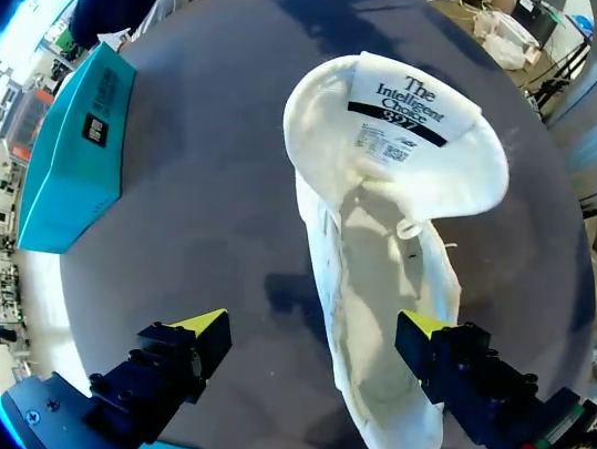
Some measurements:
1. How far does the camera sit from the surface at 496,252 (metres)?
0.176
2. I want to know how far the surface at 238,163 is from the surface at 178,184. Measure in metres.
0.087
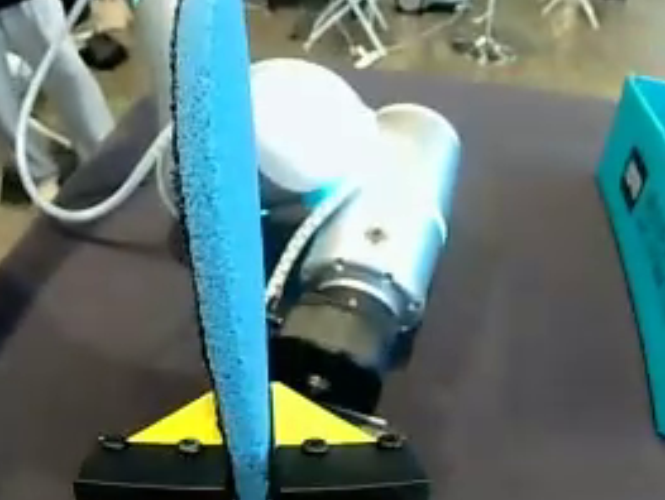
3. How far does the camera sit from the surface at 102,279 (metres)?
0.479
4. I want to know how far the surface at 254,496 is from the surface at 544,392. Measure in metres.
0.372
